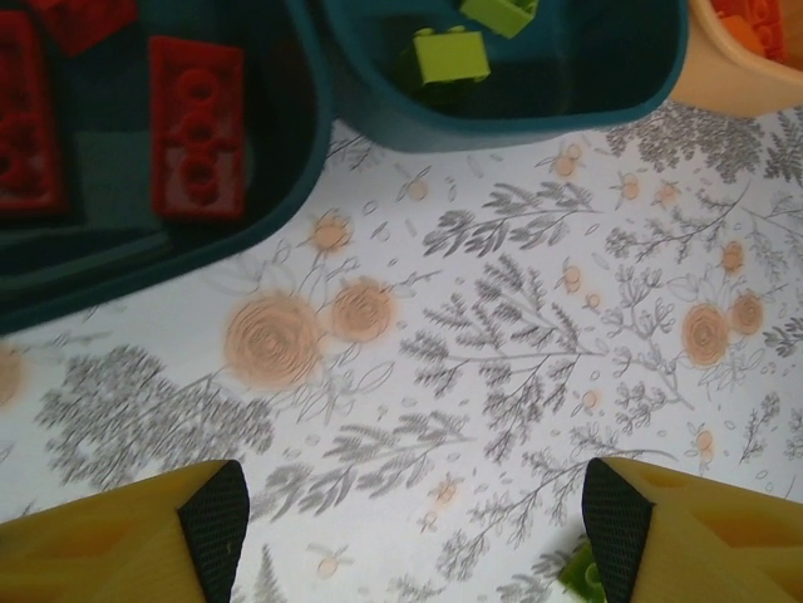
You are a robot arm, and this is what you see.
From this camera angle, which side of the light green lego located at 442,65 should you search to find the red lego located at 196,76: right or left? left
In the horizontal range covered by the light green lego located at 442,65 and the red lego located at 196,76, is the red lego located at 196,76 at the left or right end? left
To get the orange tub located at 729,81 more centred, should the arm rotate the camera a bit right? yes
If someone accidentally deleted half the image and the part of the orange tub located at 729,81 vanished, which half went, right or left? right
